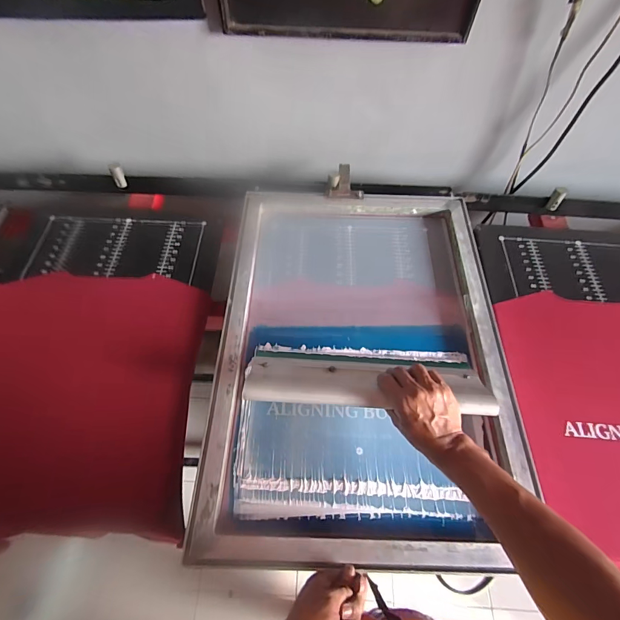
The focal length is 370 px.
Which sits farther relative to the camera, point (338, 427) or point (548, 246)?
point (548, 246)

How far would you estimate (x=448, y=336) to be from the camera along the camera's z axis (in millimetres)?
641

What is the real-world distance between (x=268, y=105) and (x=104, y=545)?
4.616 feet

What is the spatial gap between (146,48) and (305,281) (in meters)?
0.518

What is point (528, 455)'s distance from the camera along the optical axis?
515 millimetres

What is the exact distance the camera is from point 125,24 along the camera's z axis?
640 millimetres

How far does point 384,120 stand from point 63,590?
164.3 cm

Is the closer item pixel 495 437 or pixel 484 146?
pixel 495 437

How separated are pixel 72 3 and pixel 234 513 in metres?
0.840

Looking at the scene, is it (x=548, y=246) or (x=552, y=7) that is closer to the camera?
(x=552, y=7)

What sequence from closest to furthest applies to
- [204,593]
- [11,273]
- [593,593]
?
[593,593]
[11,273]
[204,593]

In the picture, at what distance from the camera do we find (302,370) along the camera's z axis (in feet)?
1.820

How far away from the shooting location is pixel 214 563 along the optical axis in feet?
1.474

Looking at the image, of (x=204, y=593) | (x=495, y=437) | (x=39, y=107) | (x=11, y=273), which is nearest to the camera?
(x=495, y=437)

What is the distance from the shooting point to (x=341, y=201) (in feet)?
2.526

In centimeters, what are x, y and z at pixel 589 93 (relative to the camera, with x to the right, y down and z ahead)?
(49.0, -38.0, 64.0)

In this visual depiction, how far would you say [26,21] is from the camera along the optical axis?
2.067 feet

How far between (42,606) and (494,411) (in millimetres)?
1492

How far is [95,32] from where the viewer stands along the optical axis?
0.651m

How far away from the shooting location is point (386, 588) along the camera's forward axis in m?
1.087

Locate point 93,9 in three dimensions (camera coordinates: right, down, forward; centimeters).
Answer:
(-36.4, -50.5, 61.4)

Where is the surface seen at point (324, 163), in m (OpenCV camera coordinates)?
(0.032, -0.331, 0.824)

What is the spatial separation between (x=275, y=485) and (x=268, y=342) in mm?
224
